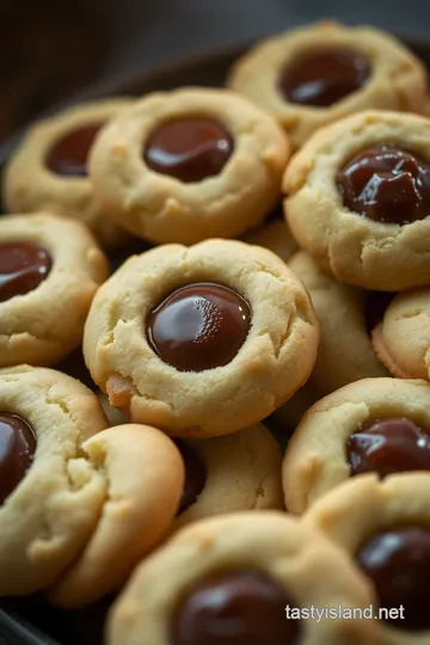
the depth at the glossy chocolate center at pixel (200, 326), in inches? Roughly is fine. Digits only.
10
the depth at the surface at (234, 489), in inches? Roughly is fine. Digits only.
10
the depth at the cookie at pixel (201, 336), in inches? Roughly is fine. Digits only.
10
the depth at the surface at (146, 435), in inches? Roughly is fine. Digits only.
10
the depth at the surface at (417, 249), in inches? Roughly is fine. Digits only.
10
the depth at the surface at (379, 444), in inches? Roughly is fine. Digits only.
9
